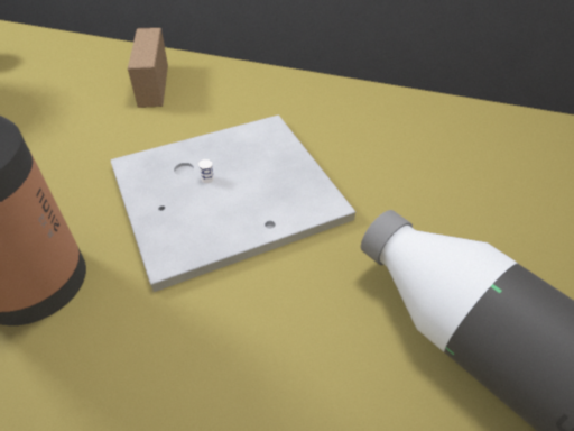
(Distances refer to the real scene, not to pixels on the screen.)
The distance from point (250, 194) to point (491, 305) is 7 in.
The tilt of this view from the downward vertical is 44°.
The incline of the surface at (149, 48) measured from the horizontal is 0°.
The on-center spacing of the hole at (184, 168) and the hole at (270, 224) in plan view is 3 in.
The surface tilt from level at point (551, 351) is 32°.
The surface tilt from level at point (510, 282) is 0°.
